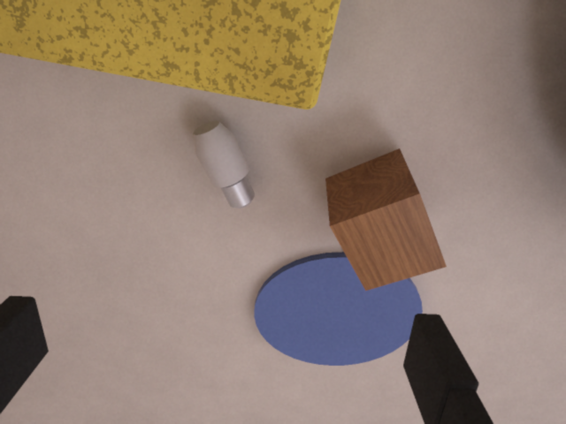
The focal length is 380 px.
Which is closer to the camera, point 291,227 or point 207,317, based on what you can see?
point 291,227

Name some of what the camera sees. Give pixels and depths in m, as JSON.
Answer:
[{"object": "coaster", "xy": [333, 312], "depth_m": 0.212}, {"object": "block", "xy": [382, 222], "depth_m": 0.136}]

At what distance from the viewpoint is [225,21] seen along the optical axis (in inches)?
3.89

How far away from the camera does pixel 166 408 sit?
292 mm

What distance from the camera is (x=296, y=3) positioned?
96mm

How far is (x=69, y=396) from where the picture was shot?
28.8 centimetres

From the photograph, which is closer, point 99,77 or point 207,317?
point 99,77

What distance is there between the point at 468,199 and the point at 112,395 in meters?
0.28

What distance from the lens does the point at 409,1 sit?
0.409ft

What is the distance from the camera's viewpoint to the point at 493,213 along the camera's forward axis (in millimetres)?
173

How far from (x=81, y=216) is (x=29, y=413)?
0.23 meters

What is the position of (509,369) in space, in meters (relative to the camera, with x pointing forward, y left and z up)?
(0.243, -0.144, -0.101)

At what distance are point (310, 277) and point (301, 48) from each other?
12.3 centimetres

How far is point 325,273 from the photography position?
0.637 ft

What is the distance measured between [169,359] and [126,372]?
3.8cm

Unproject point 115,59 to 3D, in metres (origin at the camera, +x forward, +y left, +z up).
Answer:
(0.106, 0.046, 0.042)

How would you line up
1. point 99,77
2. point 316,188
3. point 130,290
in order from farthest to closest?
point 130,290 > point 316,188 > point 99,77

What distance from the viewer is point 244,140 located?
15.7 cm
